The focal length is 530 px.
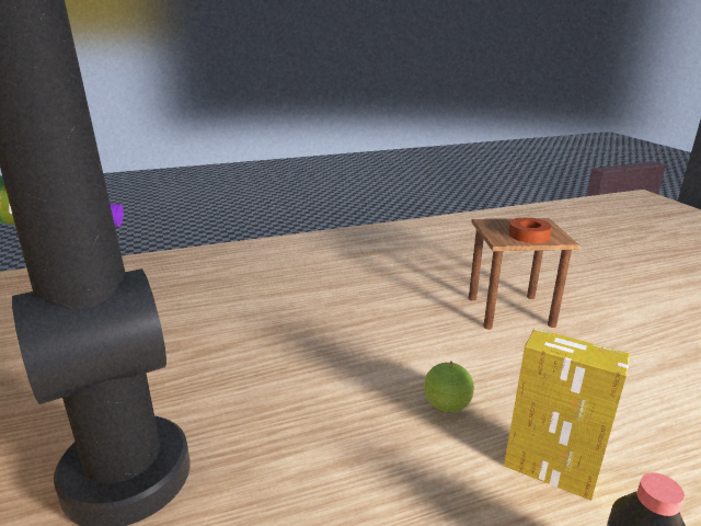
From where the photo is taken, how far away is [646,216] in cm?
134.5

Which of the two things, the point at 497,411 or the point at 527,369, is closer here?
the point at 527,369

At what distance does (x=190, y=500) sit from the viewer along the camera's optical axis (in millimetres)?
558

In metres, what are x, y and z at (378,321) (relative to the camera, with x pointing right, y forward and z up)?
(0.047, 0.882, -0.098)

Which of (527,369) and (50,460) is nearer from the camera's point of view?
(527,369)

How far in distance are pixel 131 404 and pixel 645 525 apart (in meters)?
0.457

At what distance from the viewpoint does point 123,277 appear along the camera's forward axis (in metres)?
0.495

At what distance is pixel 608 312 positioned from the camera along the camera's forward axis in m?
0.911

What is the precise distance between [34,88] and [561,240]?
0.706 metres

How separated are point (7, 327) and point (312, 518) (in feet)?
2.074

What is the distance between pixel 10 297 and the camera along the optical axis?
0.950m

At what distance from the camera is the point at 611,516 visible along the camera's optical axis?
0.436 metres

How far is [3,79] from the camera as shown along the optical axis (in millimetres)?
416

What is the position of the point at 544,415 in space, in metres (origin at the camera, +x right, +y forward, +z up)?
(0.202, 0.549, -0.158)

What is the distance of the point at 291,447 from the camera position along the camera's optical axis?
2.053 ft

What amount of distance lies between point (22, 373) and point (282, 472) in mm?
429

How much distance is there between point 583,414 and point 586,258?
0.665 meters

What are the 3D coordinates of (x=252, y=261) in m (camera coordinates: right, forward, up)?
(-0.202, 1.092, 0.003)

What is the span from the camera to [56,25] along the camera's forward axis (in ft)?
1.422

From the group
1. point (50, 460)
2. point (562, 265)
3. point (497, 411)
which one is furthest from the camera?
point (562, 265)

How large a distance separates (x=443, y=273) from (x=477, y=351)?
0.266 metres

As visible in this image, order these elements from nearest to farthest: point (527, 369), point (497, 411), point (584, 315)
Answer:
point (527, 369), point (497, 411), point (584, 315)
